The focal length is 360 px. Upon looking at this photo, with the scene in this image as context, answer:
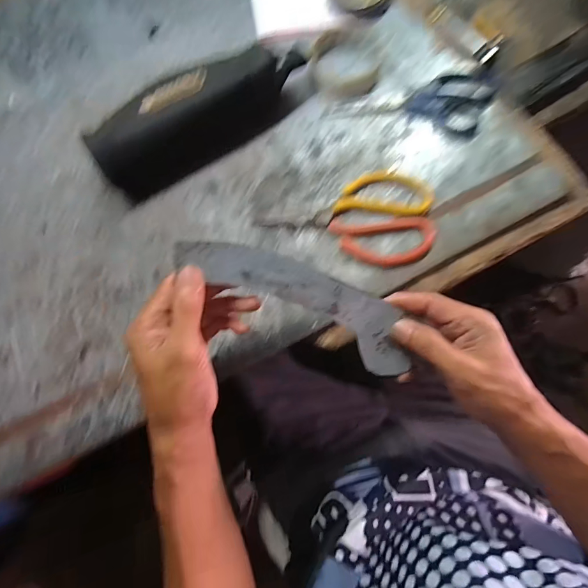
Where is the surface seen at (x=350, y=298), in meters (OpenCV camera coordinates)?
(0.046, 0.004, 0.294)

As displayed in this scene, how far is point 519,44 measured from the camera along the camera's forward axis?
1.527 ft

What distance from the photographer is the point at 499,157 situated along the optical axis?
1.232 feet

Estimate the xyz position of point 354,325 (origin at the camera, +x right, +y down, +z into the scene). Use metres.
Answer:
(0.050, 0.026, 0.301)

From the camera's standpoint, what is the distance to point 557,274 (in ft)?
3.94

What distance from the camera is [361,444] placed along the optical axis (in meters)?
0.51

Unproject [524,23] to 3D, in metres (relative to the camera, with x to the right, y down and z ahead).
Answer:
(0.296, -0.348, 0.471)

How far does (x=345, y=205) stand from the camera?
1.262 ft

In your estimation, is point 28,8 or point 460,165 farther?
point 28,8

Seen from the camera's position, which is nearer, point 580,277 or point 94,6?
point 94,6

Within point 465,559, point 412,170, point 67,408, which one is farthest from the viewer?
point 412,170

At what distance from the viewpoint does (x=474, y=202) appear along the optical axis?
369 millimetres

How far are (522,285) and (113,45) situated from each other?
132.1 centimetres

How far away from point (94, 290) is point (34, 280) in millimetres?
70

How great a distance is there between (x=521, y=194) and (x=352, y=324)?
23.0cm

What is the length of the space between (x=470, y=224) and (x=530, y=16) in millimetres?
332

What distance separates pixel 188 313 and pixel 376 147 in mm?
287

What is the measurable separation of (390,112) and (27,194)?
0.43m

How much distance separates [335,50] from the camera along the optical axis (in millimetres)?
436

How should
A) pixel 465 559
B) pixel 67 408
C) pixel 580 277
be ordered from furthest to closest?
pixel 580 277, pixel 67 408, pixel 465 559

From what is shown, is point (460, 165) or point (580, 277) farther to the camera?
point (580, 277)

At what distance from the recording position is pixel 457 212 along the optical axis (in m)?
0.37

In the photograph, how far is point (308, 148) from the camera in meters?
0.41
